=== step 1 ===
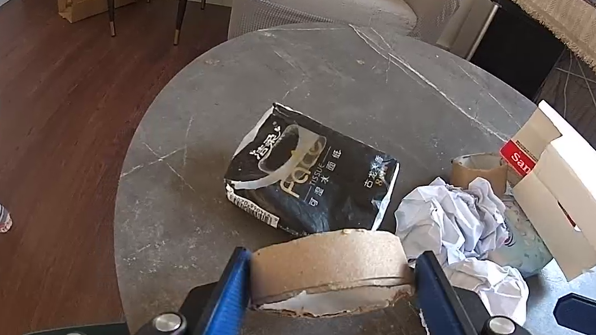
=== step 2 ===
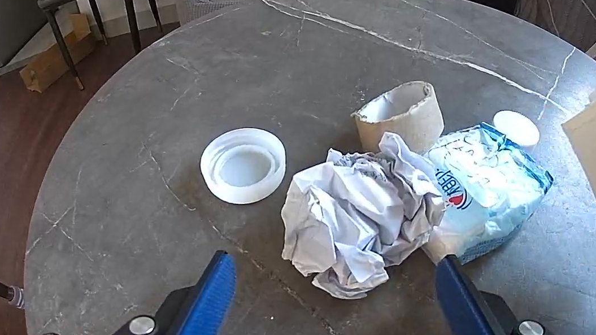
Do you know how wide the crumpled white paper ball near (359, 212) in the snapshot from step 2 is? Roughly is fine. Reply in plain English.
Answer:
In reality, the crumpled white paper ball near (359, 212) in the snapshot from step 2 is 60 millimeters wide.
